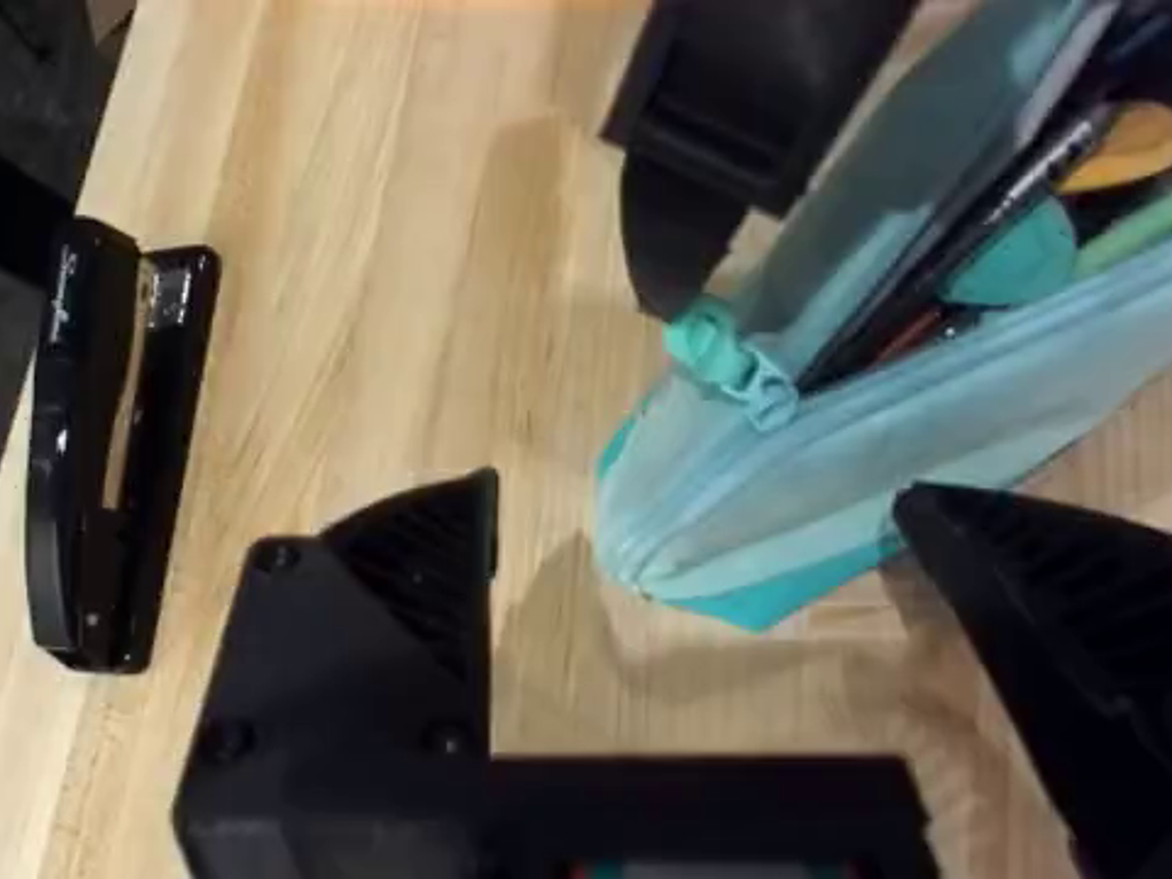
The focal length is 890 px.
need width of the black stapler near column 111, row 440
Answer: About 2.4 in.
